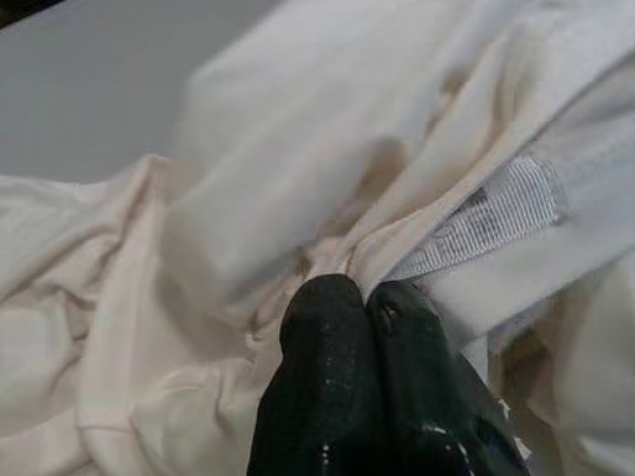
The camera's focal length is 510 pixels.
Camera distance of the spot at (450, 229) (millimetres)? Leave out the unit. 98
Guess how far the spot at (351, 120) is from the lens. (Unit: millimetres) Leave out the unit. 110
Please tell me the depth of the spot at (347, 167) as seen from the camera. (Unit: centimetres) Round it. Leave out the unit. 11
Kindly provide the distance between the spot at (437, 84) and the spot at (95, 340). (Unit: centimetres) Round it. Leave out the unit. 15
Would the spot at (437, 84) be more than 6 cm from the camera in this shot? yes
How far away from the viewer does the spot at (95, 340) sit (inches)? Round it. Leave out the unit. 7
